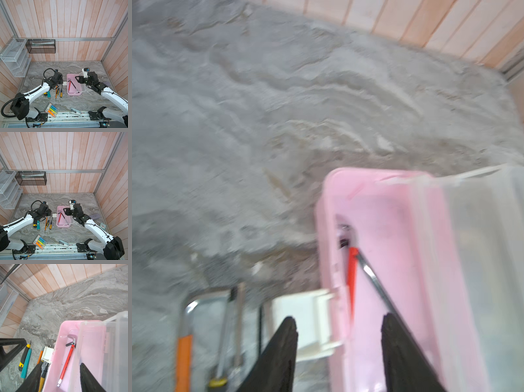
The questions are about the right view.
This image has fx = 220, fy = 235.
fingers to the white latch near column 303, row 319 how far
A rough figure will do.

11 centimetres

